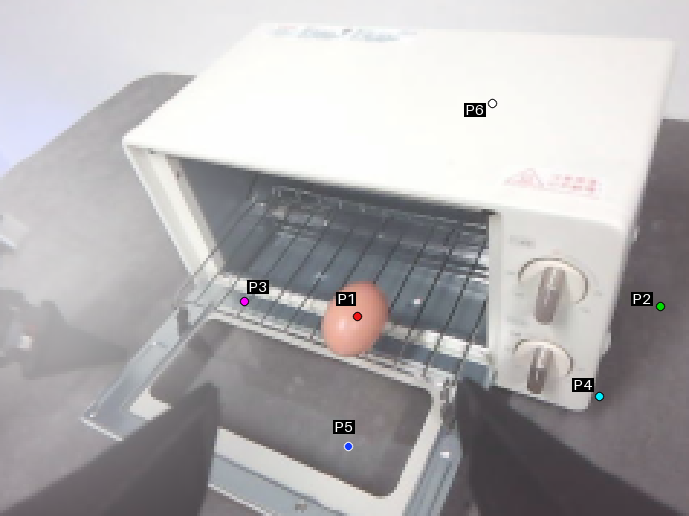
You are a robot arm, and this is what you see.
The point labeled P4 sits 438 millimeters from the camera.
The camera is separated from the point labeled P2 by 489 millimeters.
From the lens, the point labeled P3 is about 532 millimeters away.
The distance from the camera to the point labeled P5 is 442 millimeters.
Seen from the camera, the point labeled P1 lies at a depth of 406 millimeters.
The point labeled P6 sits 382 millimeters from the camera.
